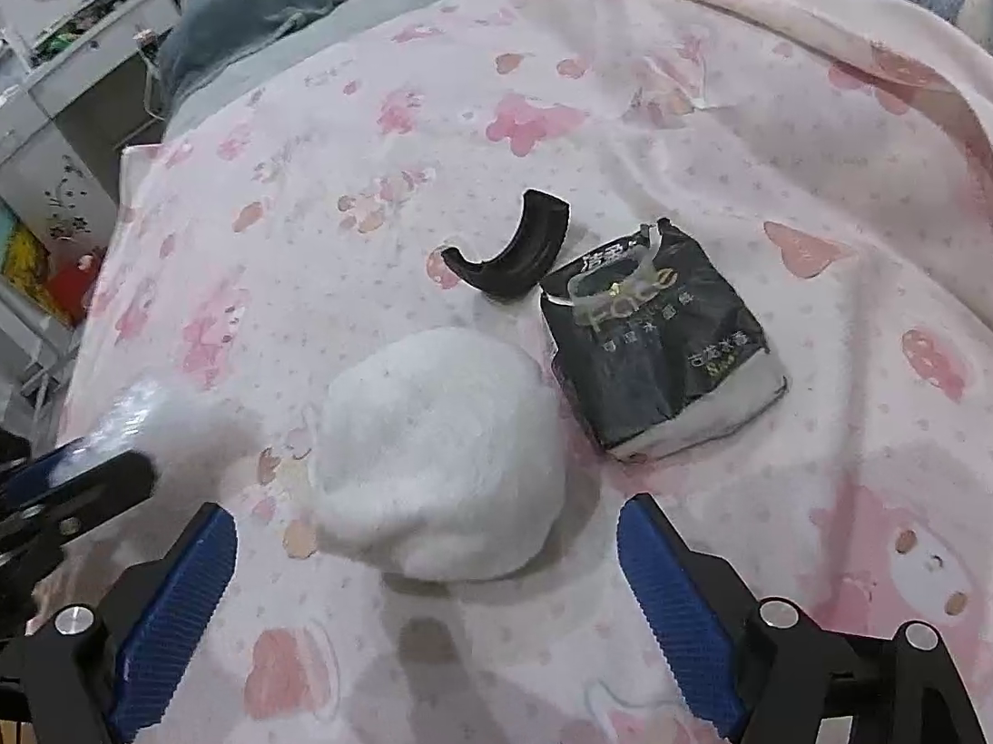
Q1. If this photo were flipped top-to-bottom, which side of the dresser would the black tissue pack be on: right or left?
A1. Right.

Q2. If the wrist rolled 180 degrees so the camera is upside down, would the black tissue pack show up to the left or right of the dresser?
A2. Left.

Q3. With one ping from a sonar on the camera, would it pick up the echo off the dresser before the one off the white fluffy wad?
A3. No.

Q4. If pixel size alone were used to judge real size, would that method overestimate or underestimate the black tissue pack relative to the dresser?
A4. Overestimate.

